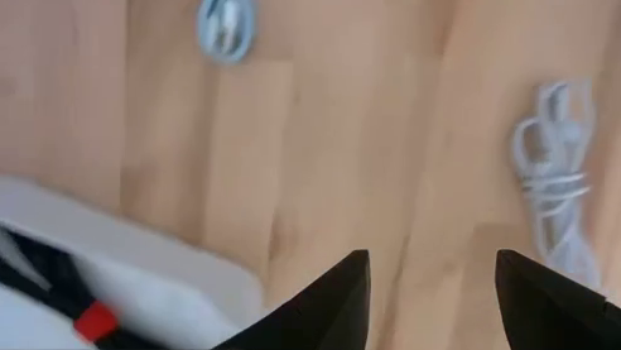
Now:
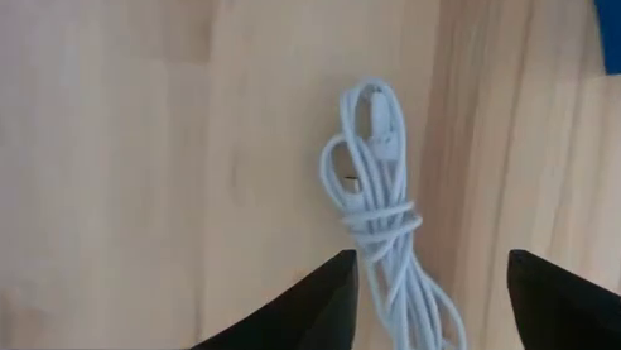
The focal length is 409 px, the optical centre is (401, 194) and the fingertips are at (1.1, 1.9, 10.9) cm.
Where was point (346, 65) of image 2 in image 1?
[541, 67]
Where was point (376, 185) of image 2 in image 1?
[560, 158]
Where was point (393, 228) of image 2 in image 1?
[567, 191]
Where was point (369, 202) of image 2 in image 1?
[552, 170]
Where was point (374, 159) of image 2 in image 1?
[560, 139]
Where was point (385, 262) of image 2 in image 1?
[556, 218]
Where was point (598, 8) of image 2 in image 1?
out of view
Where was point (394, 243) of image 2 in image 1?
[567, 203]
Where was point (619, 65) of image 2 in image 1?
out of view
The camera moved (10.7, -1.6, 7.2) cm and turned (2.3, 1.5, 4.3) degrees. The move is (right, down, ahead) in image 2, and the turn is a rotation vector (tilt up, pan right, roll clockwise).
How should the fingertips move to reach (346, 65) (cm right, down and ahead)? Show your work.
In image 1: (541, 67)
Lens distortion: small
Without the rotation = (541, 67) rotated by (-2.3, -1.5, -4.3) degrees = (518, 76)
Disparity in x = 518 - 346 = 172 px
Pixels from centre = 518 - 401 = 117 px
Depth = (focal length * move right - pixels from centre * move ahead) / disparity = (409 * 10.7 - 117 * 7.2) / 172 = (4376.3 - 842.4) / 172 = 3533.9 / 172 = 20.5 cm
Right of the camera = (x - centre x) * depth / focal length = (346 - 401) * 20.5 / 409 = -2.8 cm
Down from the camera = (y - centre y) * depth / focal length = (65 - 194) * 20.5 / 409 = -6.5 cm
From the fingertips = (right, down, depth) - fingertips = (-2.8, -6.5, 20.5) - (1.1, 1.9, 10.9) = (-3.9, -8.4, 9.6) cm
Would closing now pinch that exact spot? no
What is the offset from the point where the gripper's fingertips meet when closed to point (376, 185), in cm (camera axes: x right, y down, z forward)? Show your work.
In image 1: (560, 158)
Lens distortion: small
Without the rotation = (560, 158) rotated by (-2.3, -1.5, -4.3) degrees = (545, 163)
Disparity in x = 545 - 376 = 169 px
Pixels from centre = 545 - 401 = 144 px
Depth = (focal length * move right - pixels from centre * move ahead) / disparity = (409 * 10.7 - 144 * 7.2) / 169 = (4376.3 - 1036.8) / 169 = 3339.5 / 169 = 19.8 cm
Right of the camera = (x - centre x) * depth / focal length = (376 - 401) * 19.8 / 409 = -1.2 cm
Down from the camera = (y - centre y) * depth / focal length = (185 - 194) * 19.8 / 409 = -0.4 cm
From the fingertips = (right, down, depth) - fingertips = (-1.2, -0.4, 19.8) - (1.1, 1.9, 10.9) = (-2.3, -2.3, 8.9) cm
Would closing now pinch that exact spot? no
